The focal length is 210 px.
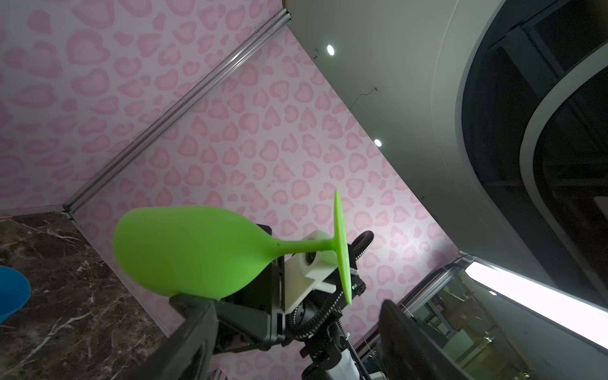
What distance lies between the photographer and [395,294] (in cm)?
78.3

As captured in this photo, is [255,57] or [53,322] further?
[255,57]

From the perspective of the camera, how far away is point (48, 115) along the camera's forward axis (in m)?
0.455

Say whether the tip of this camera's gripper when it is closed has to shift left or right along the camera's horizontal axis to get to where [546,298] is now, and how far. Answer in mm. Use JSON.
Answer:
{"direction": "right", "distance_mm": 583}

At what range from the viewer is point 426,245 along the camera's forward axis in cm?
78.6

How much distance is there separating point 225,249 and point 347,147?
68.5 cm

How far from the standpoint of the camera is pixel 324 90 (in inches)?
29.69

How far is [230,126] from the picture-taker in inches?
29.43

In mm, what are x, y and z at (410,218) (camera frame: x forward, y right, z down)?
(787, 421, 99)

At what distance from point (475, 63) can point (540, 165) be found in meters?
0.846

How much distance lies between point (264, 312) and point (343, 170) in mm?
638

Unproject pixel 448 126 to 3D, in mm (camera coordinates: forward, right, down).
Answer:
(1916, 1369, -534)

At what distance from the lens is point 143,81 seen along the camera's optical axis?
0.560 m

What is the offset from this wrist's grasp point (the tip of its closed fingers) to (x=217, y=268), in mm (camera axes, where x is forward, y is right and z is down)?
(60, -58, 3)

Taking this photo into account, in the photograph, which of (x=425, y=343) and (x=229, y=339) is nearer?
(x=425, y=343)

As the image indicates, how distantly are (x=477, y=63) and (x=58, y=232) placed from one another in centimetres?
258.4

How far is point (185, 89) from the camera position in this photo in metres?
0.691

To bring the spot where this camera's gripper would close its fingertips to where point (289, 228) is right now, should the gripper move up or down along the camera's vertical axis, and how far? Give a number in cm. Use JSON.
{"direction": "down", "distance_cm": 8.2}

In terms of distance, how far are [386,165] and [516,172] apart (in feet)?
6.664

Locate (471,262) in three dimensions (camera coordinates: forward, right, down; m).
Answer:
(0.694, 0.571, 0.222)

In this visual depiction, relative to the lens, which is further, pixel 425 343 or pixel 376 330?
pixel 376 330

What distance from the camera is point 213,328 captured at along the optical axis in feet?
0.291

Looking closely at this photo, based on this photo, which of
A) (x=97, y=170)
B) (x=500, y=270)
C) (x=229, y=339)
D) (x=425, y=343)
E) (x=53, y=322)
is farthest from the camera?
(x=97, y=170)

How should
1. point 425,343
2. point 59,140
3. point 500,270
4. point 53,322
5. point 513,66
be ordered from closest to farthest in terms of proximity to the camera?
point 425,343 < point 53,322 < point 59,140 < point 500,270 < point 513,66

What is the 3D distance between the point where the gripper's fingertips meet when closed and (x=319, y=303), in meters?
0.202

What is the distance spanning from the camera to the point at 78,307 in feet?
1.738

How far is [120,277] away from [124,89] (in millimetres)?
536
